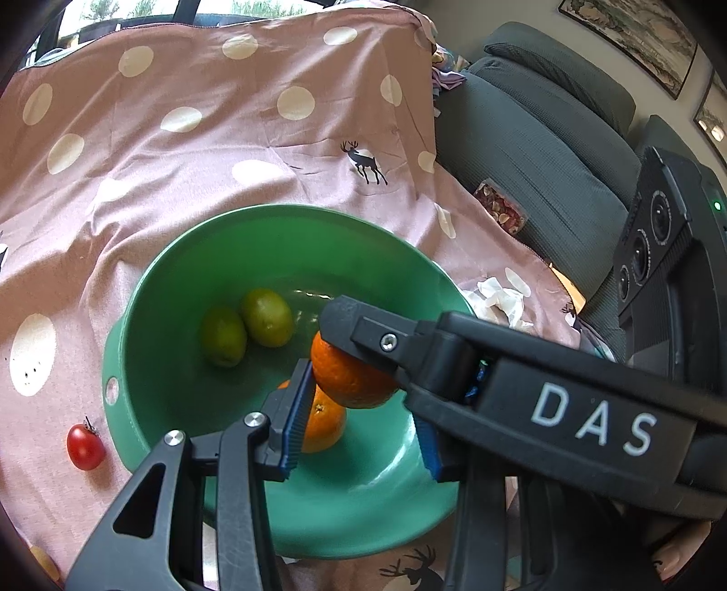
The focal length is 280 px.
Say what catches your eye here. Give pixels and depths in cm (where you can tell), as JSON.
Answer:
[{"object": "cherry tomato", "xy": [85, 447]}, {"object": "green bowl", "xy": [282, 212], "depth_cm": 17.4}]

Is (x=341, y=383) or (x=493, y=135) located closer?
(x=341, y=383)

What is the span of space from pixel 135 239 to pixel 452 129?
2.120 ft

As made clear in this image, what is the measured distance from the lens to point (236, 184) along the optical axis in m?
0.281

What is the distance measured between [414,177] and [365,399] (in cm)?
48.4

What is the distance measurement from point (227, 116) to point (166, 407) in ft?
1.390

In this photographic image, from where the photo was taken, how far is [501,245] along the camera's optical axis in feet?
1.648

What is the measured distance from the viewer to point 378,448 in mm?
167

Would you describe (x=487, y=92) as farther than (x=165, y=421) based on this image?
Yes

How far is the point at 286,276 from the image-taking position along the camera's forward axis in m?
0.203

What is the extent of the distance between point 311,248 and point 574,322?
54.5cm

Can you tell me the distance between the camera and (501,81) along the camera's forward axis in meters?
0.565

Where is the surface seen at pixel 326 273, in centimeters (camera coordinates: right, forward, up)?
(-3.0, 21.8, 1.9)

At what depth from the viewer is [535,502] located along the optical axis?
1.87 inches

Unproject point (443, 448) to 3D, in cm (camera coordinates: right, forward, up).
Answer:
(2.2, 6.9, -4.3)

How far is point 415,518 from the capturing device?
91 mm

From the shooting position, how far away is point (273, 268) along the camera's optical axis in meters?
0.194

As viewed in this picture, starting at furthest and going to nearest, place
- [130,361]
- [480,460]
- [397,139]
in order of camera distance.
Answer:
[397,139], [130,361], [480,460]
